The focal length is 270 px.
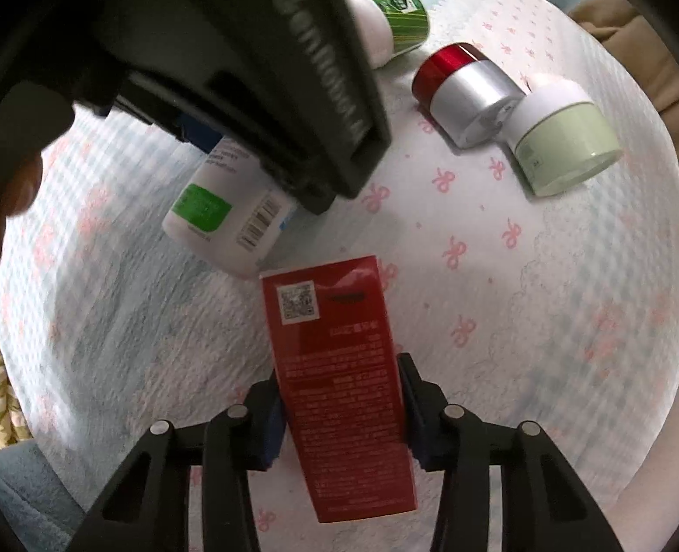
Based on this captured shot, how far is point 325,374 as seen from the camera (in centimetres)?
8.5

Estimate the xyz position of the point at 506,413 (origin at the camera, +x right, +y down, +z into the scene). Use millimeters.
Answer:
(84, 68, 104)

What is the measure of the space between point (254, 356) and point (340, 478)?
0.205ft

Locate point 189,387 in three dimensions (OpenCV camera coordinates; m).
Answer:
(-0.072, 0.052, 0.108)

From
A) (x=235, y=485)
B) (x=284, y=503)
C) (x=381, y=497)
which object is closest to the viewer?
(x=235, y=485)

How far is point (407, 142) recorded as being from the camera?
0.410ft

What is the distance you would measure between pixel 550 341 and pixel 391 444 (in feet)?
0.330

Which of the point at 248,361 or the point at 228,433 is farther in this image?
the point at 248,361

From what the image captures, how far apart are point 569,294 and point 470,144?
0.331 ft

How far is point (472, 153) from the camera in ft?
0.409

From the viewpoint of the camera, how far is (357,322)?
8.6 centimetres

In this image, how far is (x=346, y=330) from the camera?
86mm

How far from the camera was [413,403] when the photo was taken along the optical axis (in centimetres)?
8.1

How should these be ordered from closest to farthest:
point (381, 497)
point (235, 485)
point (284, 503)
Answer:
point (235, 485) → point (381, 497) → point (284, 503)

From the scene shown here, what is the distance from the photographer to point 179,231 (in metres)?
0.088

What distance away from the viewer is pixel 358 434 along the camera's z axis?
8.2 centimetres

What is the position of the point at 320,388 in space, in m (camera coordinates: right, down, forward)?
(-0.006, 0.037, 0.084)

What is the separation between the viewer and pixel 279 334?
0.087m

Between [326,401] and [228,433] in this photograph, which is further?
[326,401]

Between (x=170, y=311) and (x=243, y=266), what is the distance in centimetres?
5.3

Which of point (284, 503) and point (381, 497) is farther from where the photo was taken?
point (284, 503)

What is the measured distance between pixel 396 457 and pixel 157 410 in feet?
0.395

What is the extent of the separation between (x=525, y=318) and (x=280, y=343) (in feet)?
0.377
